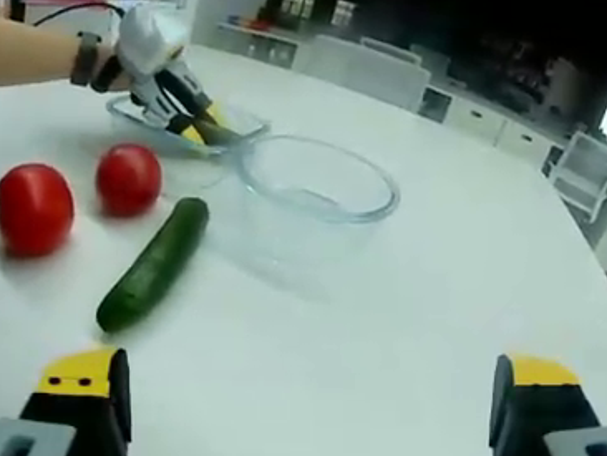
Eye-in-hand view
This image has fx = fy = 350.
the white table at column 423, row 337 depth estimate	11.1 in
pixel column 312, row 155 depth estimate	16.2 in
pixel column 181, row 438 depth estimate	6.6 in
